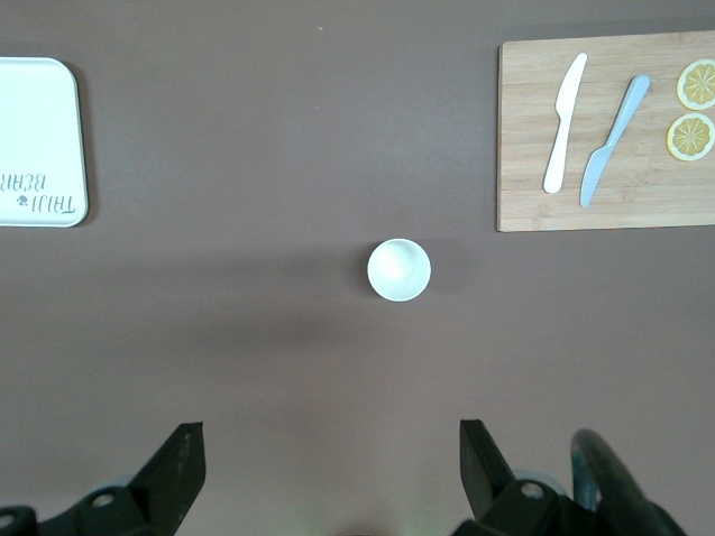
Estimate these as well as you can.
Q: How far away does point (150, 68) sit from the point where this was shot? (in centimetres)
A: Its depth is about 57 centimetres.
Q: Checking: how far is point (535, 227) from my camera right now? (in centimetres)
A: It's roughly 58 centimetres from the lens.
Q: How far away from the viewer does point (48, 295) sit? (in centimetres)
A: Looks like 63 centimetres.
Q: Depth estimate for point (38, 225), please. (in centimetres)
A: Estimated at 61 centimetres.
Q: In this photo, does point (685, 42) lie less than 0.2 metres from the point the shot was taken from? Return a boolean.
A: false
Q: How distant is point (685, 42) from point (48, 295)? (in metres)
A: I'd say 0.92 metres.
